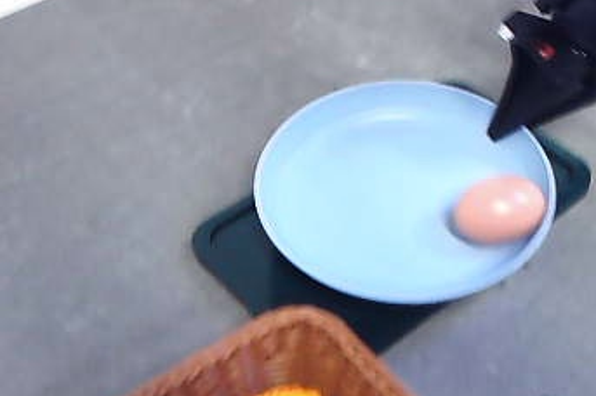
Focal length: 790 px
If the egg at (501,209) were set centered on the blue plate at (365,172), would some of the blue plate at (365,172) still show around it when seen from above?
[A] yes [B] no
A
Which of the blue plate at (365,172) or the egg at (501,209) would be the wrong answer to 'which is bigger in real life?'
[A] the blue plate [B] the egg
B
